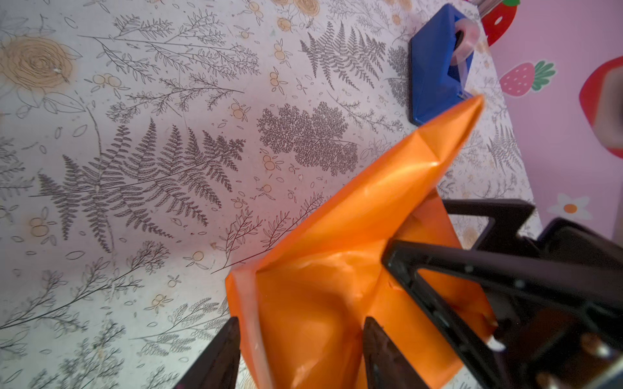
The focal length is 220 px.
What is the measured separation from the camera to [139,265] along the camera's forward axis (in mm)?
171

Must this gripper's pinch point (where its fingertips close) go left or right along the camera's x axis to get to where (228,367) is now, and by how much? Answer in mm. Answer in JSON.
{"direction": "left", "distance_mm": 28}

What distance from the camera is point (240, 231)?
0.673 ft

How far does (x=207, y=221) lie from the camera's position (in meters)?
0.196

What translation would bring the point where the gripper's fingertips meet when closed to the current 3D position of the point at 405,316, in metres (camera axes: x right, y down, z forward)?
(0.054, 0.006, 0.020)

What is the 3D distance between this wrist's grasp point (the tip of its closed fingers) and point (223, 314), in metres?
0.122

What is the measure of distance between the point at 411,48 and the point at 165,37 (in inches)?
13.88

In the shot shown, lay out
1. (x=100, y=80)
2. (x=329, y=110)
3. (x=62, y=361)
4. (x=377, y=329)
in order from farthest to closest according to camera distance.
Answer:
(x=329, y=110) → (x=100, y=80) → (x=62, y=361) → (x=377, y=329)

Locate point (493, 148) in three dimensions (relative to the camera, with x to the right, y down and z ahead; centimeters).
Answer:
(36.2, -9.5, 41.7)

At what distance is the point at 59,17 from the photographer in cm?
17.8

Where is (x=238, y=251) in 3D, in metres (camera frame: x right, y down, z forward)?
(-0.060, 0.043, 0.202)

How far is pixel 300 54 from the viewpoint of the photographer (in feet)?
0.883

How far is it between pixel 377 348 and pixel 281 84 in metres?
0.252

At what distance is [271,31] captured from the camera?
0.258 meters

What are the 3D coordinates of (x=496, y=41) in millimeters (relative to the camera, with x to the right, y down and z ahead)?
(465, -362, 525)

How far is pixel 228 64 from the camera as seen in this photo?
0.230 m

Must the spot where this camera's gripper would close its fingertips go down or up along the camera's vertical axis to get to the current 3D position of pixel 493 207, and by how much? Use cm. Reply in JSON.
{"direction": "up", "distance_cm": 4.7}

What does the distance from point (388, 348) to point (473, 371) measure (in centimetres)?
5.5

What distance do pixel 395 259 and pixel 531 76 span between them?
643mm

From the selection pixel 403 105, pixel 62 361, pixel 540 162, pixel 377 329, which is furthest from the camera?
pixel 540 162

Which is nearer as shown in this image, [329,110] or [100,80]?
[100,80]

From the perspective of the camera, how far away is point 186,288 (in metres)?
0.181

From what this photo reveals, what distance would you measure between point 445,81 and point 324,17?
0.184 m

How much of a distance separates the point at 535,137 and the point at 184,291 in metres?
0.697

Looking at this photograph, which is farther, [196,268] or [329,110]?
[329,110]

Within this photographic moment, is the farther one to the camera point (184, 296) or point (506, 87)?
point (506, 87)

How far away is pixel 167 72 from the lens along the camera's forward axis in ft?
0.668
